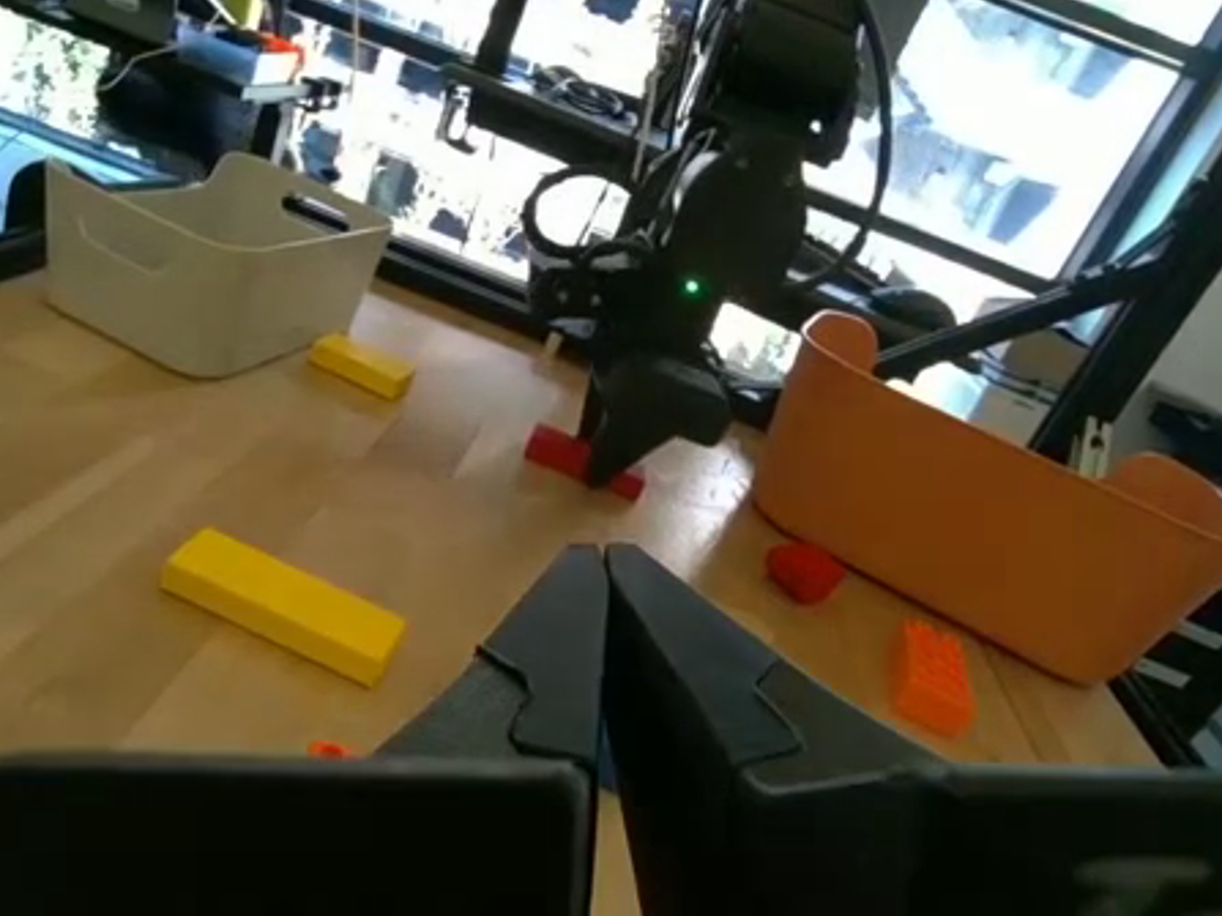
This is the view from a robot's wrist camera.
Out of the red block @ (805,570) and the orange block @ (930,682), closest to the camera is the orange block.
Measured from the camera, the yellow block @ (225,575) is 34 cm away.
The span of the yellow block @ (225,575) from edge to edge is 3 cm.
